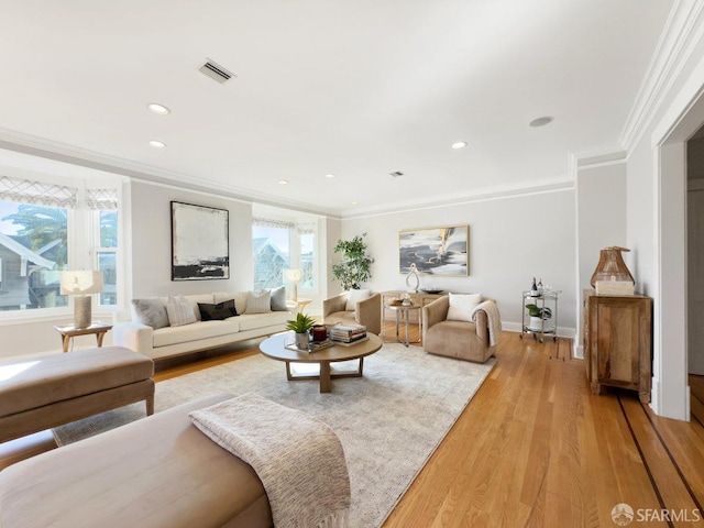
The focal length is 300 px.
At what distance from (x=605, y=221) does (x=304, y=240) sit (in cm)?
594

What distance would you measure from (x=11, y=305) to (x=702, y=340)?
8.02 meters

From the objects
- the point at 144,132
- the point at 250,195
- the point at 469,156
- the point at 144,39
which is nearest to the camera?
the point at 144,39

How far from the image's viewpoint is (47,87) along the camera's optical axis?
7.57 ft

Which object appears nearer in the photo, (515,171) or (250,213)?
(515,171)

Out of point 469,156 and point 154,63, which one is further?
point 469,156

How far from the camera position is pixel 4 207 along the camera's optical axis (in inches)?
148

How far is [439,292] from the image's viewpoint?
572 cm

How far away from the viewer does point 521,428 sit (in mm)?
2205

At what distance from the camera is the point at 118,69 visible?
83.2 inches

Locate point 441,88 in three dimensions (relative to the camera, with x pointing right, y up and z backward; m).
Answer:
(0.71, 1.39, -2.34)

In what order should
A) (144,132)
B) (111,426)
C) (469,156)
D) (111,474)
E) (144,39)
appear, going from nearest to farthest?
(111,474)
(144,39)
(111,426)
(144,132)
(469,156)

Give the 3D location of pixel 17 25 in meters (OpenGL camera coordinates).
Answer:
(-1.95, 1.39, -1.72)

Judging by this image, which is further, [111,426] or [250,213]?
[250,213]

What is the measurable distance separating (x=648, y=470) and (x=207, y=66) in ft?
12.6

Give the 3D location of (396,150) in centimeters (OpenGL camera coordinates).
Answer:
(54, 139, -360)

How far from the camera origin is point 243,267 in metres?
5.43

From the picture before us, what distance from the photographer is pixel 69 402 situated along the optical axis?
2.03 meters

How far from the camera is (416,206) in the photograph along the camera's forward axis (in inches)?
248

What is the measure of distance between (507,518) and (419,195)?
5.24m

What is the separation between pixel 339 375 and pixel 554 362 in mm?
2642

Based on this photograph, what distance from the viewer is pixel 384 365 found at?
357cm

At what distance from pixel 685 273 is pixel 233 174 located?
5117 mm
